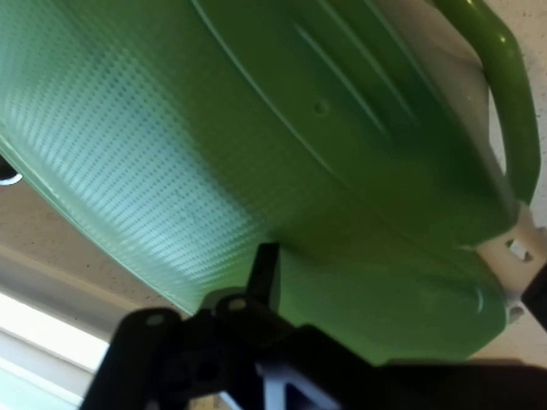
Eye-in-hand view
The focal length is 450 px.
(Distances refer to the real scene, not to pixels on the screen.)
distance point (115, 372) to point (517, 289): 12.3 cm
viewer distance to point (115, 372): 9.3 cm
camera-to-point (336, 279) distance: 16.0 cm
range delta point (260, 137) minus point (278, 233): -2.1 cm
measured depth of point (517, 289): 14.3 cm
